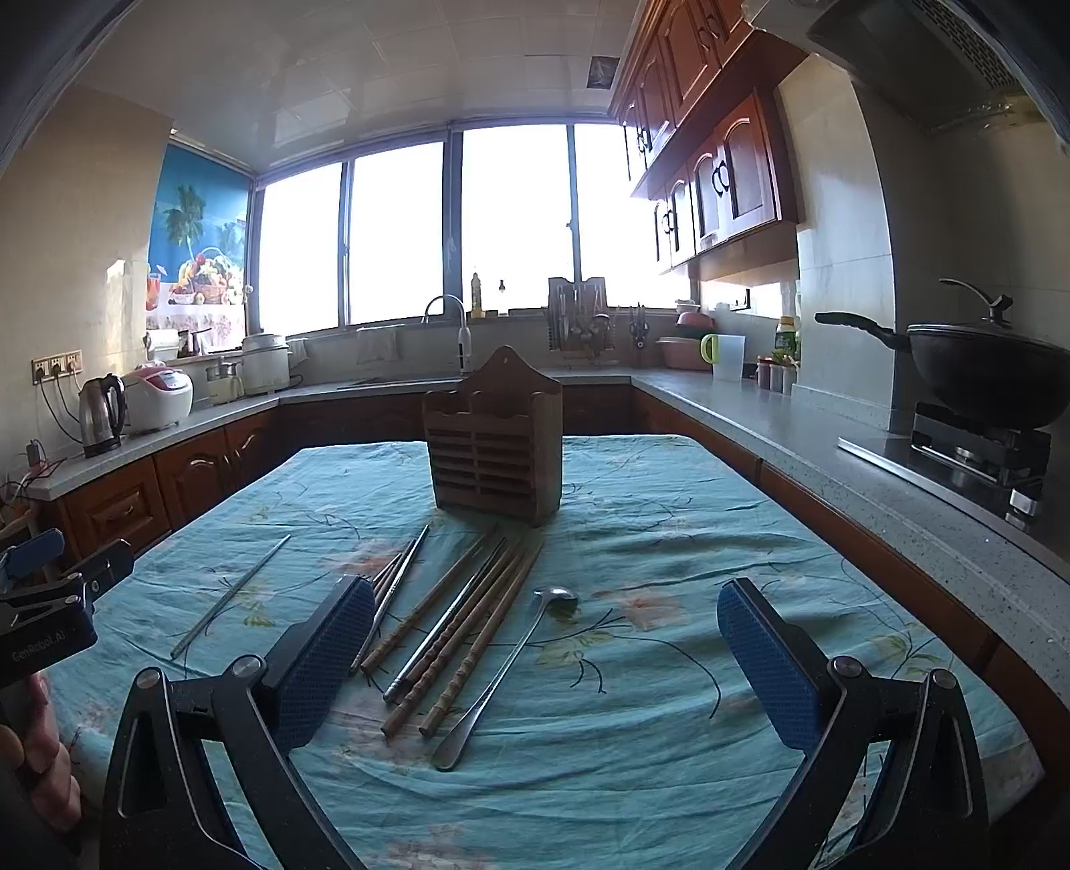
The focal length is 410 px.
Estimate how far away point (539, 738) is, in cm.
17.9
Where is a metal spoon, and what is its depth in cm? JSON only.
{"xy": [447, 753], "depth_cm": 16.8}
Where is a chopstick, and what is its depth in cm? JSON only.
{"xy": [436, 714], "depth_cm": 19.1}
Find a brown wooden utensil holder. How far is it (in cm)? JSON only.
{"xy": [492, 433], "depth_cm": 43.0}
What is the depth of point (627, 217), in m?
1.950
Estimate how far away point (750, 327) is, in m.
1.525
